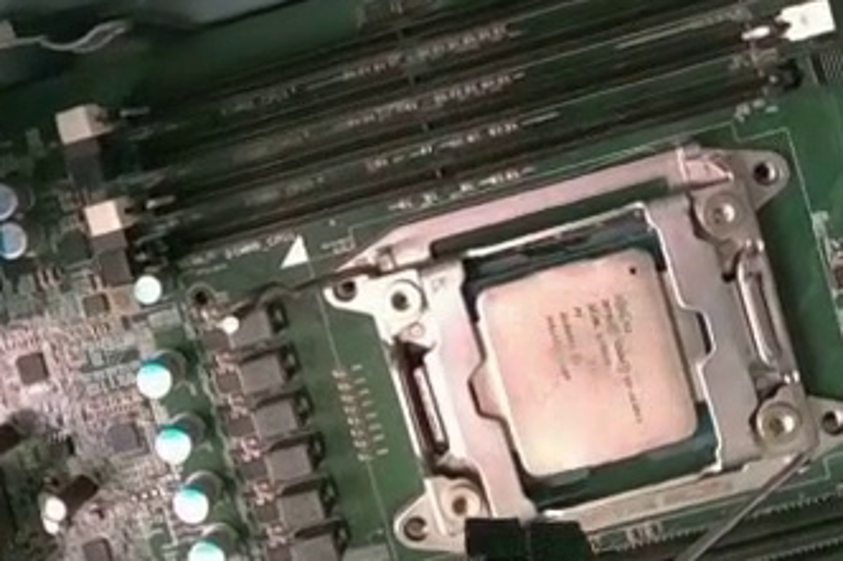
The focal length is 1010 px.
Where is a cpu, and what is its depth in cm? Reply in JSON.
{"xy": [582, 366], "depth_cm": 21.0}
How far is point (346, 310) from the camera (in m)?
0.222
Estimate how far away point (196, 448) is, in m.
0.222
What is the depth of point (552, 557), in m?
0.135
